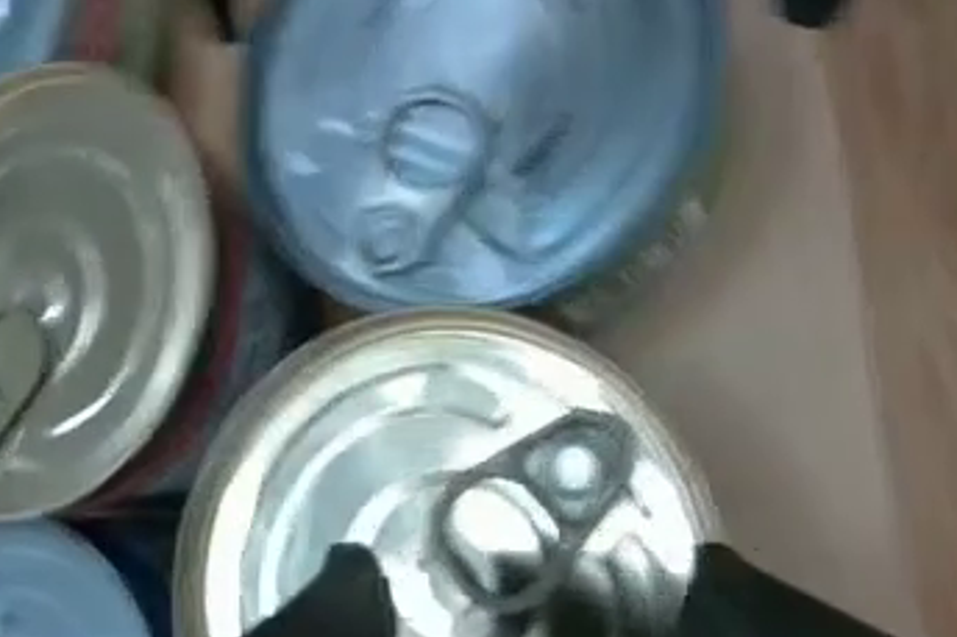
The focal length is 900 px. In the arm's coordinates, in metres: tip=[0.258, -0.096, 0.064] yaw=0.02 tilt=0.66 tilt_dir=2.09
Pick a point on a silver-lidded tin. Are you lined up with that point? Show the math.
Silver-lidded tin: pixel (443, 554)
Where the gripper would land, going straight down: (565, 599)
Offset right in the picture ≈ -0.017 m
Offset up in the picture ≈ 0.007 m
Picture right, in the arm's axes = (cos(yaw), sin(yaw)) = (cos(0.02), sin(0.02)) = (1.000, 0.020)
Picture up, in the arm's axes = (-sin(yaw), cos(yaw)) = (-0.020, 1.000)
Move = offset right * picture right + offset up * picture up = -0.017 * (1.000, 0.020) + 0.007 * (-0.020, 1.000) = (-0.017, 0.007) m
Target = tip + move = (0.258, -0.096) + (-0.017, 0.007) = (0.241, -0.089) m
Length of the move = sqrt((-0.017)^2 + 0.007^2) = 0.018 m
Lined up (within 0.02 m)? 0.018 < 0.02, so yes
